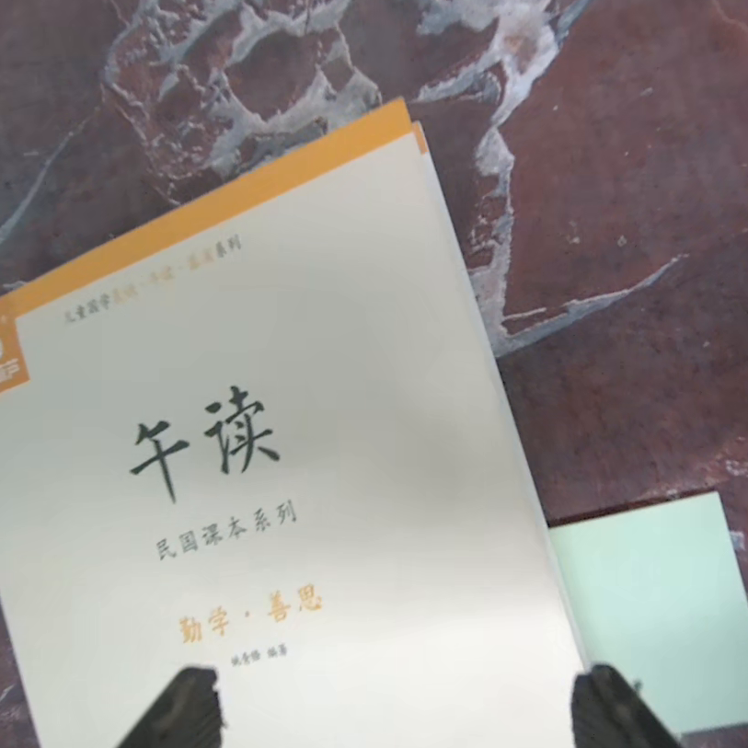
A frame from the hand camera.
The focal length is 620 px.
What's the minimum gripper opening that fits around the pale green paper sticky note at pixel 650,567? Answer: 1.6 inches
